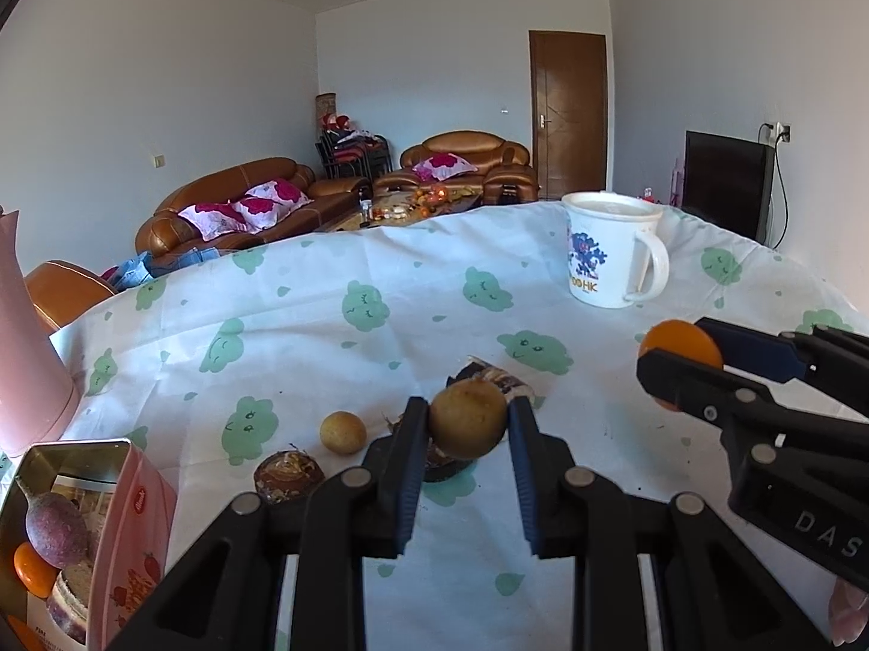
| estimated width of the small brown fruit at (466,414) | 0.024m |
